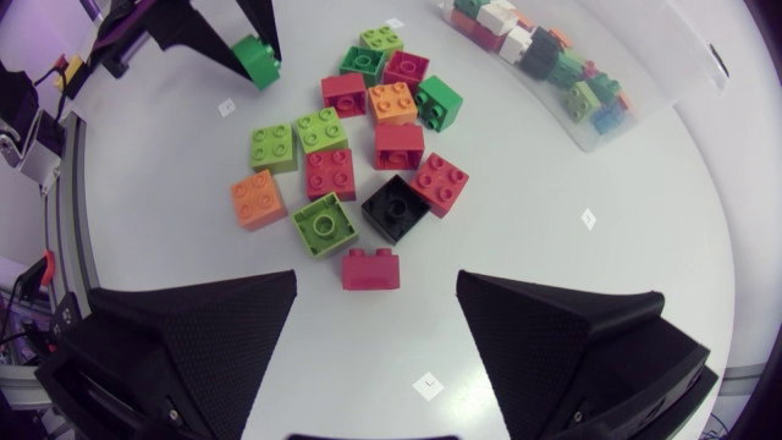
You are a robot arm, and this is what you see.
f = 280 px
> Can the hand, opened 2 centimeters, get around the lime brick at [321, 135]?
No.
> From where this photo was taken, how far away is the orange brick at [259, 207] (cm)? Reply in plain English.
The camera is 17.2 centimeters from the orange brick at [259, 207].
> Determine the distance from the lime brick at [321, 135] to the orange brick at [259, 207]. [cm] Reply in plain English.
6.6 centimeters
